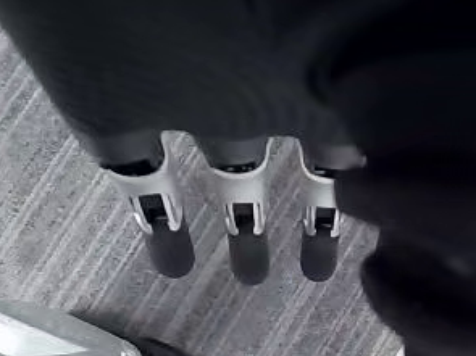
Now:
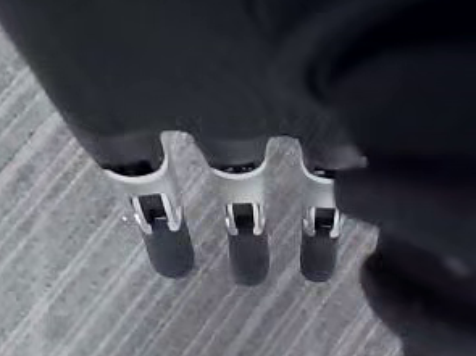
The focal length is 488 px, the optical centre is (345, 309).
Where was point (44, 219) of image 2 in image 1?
[4, 142]
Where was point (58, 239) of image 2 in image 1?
[20, 161]
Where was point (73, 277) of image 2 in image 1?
[40, 202]
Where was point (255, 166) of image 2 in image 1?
on the gripper
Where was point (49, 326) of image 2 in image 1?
[21, 252]
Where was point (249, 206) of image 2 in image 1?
on the gripper
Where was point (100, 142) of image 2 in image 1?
on the gripper
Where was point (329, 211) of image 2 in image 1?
on the gripper
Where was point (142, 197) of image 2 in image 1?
on the gripper
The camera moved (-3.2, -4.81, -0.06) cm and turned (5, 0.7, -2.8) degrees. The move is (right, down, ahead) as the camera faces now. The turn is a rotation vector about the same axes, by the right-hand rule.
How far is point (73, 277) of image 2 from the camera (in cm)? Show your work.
Match in image 1: (40, 202)
Lens distortion: small
With the camera's turn undone = (40, 202) rotated by (-5, -0.7, 2.8) degrees = (41, 231)
Shift in y = 231 - 277 = -46 px
Pixels from centre = 231 - 309 = -78 px
Depth = (focal length × move down - pixels from centre × move ahead) / shift = (488 × (-4.81) - (-78) × (-0.06)) / (-46) = (-2347.28 - 4.68) / (-46) = -2351.96 / (-46) = 51.1 cm
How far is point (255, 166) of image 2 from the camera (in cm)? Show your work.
Match in image 1: it moves with the camera, so can't triangulate
Depth ≈ 17.6 cm
